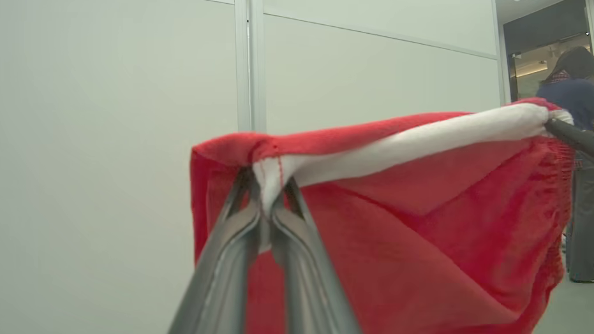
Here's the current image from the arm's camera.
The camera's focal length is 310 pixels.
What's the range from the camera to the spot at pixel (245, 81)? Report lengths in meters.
0.688 m from the camera.
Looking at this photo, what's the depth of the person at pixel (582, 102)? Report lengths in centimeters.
Its depth is about 218.3 cm.
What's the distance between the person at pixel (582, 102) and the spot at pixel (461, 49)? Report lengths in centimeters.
They're about 171.4 cm apart.
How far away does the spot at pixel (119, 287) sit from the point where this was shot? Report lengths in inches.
21.5 in.
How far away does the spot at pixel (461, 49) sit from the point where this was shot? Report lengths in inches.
Its depth is about 42.5 in.
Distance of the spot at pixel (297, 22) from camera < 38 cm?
no
